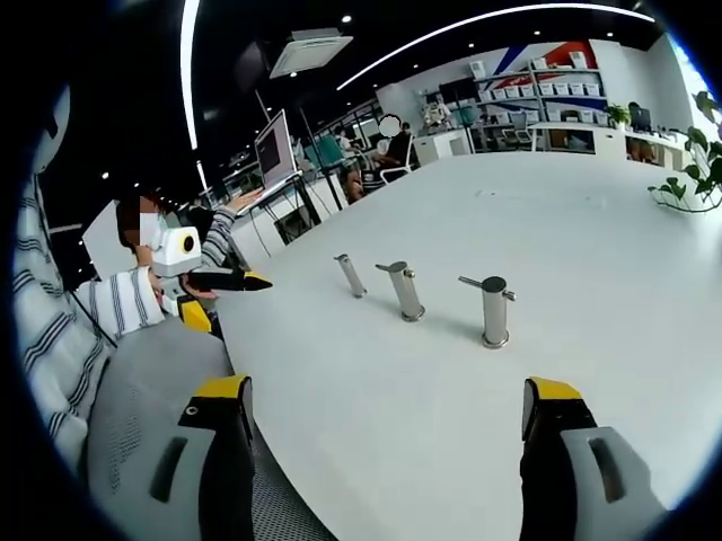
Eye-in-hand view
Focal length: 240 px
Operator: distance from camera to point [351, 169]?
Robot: About 2344 mm
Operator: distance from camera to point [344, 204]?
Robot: About 2333 mm
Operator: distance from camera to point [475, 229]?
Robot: About 370 mm
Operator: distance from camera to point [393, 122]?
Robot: About 2188 mm
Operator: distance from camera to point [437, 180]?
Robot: About 712 mm
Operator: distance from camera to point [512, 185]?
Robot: About 487 mm
